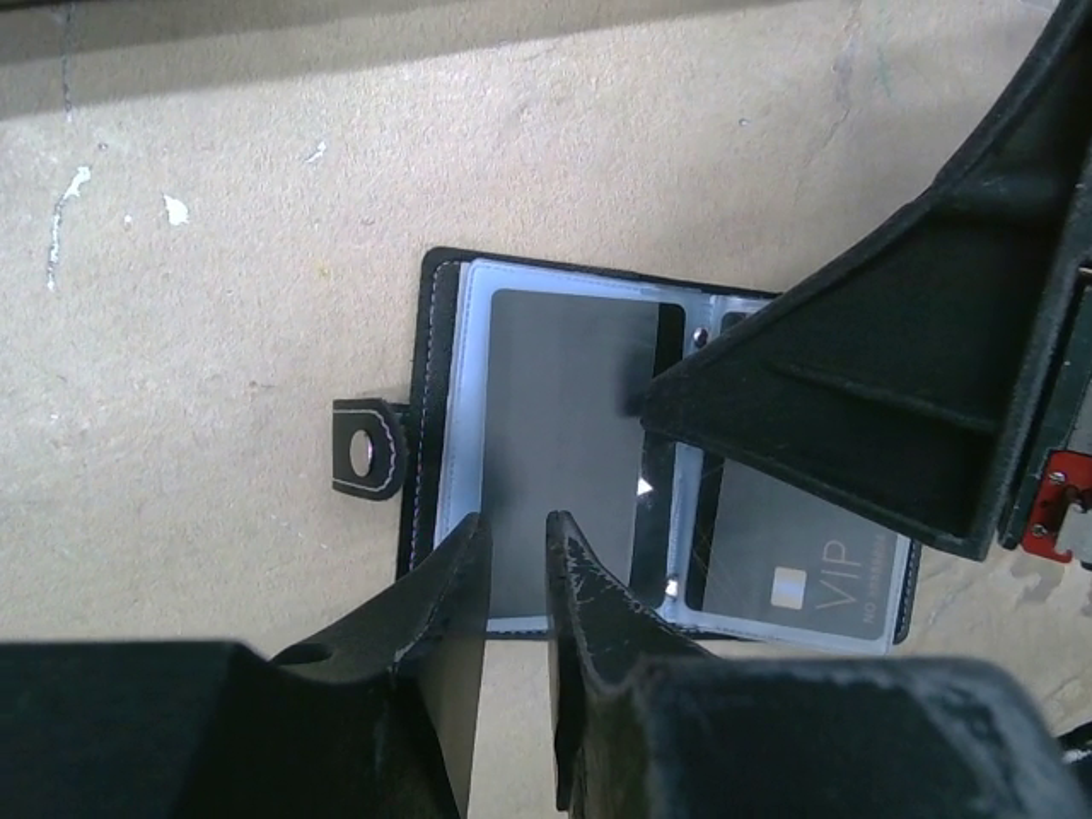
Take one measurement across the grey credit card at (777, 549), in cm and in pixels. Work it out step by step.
Actual size ≈ 5.6 cm
Edge pixels: (697, 533), (903, 574)
Size in pixels = √((903 - 697)² + (574 - 533)²) = 210 px
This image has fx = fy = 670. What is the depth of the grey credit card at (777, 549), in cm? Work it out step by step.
Depth = focal length · actual size / size in pixels = 670 · 5.6 / 210 = 17.9 cm
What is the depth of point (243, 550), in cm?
17.0
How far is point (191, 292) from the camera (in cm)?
16.3
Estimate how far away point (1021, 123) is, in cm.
10.7
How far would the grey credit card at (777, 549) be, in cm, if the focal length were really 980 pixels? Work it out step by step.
Depth = focal length · actual size / size in pixels = 980 · 5.6 / 210 = 26.1 cm
